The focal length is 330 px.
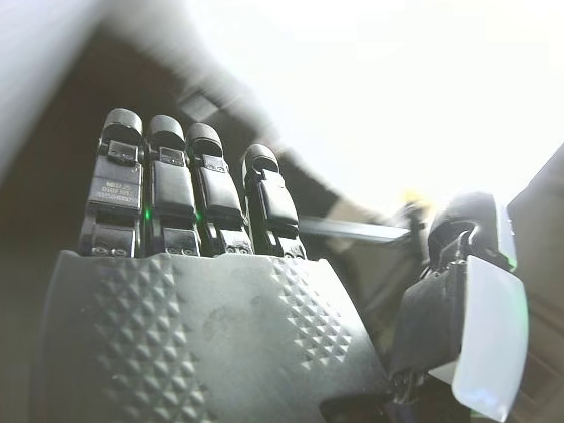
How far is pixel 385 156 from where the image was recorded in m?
0.682

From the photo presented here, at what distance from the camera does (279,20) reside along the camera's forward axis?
556 millimetres

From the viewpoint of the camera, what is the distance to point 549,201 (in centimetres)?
162.2

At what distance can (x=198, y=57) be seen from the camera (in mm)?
550

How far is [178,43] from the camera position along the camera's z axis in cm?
53.4

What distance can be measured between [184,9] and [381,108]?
0.369 metres

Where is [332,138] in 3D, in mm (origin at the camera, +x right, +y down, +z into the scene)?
(95, -137, 643)

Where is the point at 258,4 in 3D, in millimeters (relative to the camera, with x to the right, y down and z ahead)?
(-35, -318, 541)

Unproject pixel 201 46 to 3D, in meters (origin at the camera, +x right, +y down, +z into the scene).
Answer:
(-0.123, -0.254, 0.544)

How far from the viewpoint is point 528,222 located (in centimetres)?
167.3

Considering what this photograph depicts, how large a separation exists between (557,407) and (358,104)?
5.825 ft

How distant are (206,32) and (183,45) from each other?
40 millimetres

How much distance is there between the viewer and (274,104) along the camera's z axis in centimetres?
60.4

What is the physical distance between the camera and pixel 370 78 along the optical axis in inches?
24.41

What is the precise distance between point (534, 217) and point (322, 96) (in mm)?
1649

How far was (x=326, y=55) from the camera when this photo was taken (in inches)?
23.16

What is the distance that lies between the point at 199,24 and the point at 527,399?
2.020 m

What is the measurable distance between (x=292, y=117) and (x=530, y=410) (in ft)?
6.053
